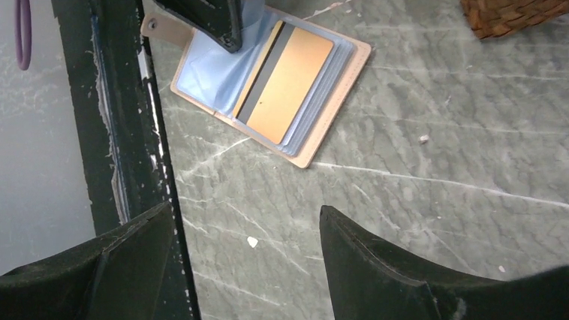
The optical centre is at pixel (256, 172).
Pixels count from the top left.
xyz of the tan credit card relative to the camera, in cm, axes x right, y down, z forward. -> (3.0, -9.4, 26.3)
